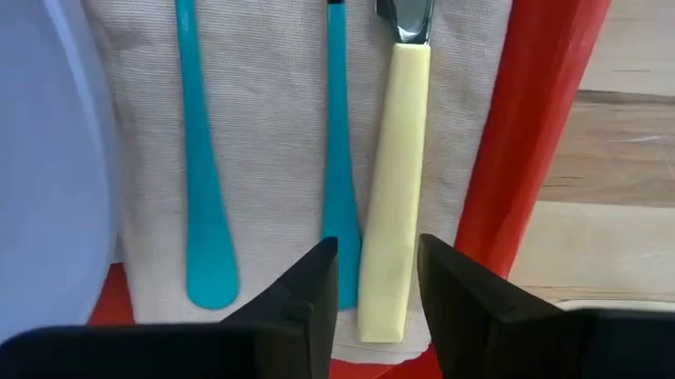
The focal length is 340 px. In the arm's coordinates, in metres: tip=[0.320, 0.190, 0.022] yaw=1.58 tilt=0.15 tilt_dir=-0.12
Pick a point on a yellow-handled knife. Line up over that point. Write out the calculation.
Yellow-handled knife: at (396, 200)
Spot straight below the gripper: (374, 230)
Offset right in the image ≈ 0.006 m
Offset up in the image ≈ 0.011 m
Image right, in the arm's axes = (cos(yaw), sin(yaw)) = (cos(1.58), sin(1.58)) = (-0.009, 1.000)
Image up, in the arm's axes = (-sin(yaw), cos(yaw)) = (-1.000, -0.009)
Move = offset right * image right + offset up * image up = 0.006 * (-0.009, 1.000) + 0.011 * (-1.000, -0.009) = (-0.011, 0.006) m
Target = tip + move = (0.320, 0.190) + (-0.011, 0.006) = (0.309, 0.196) m
Distance to move = sqrt((-0.011)^2 + 0.006^2) = 0.013 m
Already lined up (within 0.02 m)? 0.013 < 0.02, so yes
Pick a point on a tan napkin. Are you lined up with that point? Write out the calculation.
Tan napkin: at (268, 125)
Spot straight below the gripper: (374, 230)
Offset right in the image ≈ -0.035 m
Offset up in the image ≈ 0.034 m
Image right, in the arm's axes = (cos(yaw), sin(yaw)) = (cos(1.58), sin(1.58)) = (-0.009, 1.000)
Image up, in the arm's axes = (-sin(yaw), cos(yaw)) = (-1.000, -0.009)
Move = offset right * image right + offset up * image up = -0.035 * (-0.009, 1.000) + 0.034 * (-1.000, -0.009) = (-0.034, -0.035) m
Target = tip + move = (0.320, 0.190) + (-0.034, -0.035) = (0.286, 0.155) m
Distance to move = sqrt((-0.034)^2 + (-0.035)^2) = 0.049 m
Lined up (within 0.02 m)? 0.049 >= 0.02, so no
